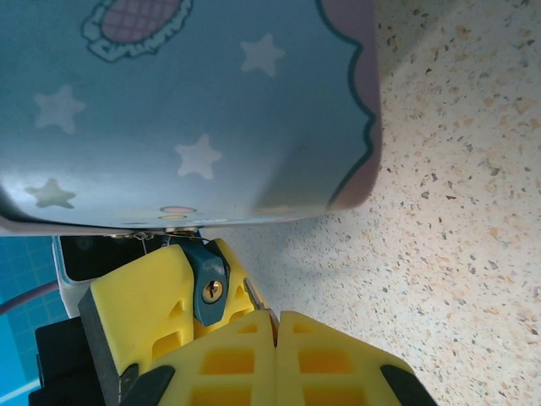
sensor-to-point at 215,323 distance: 0.115 m
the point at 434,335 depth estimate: 0.163 m
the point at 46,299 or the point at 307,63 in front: the point at 307,63
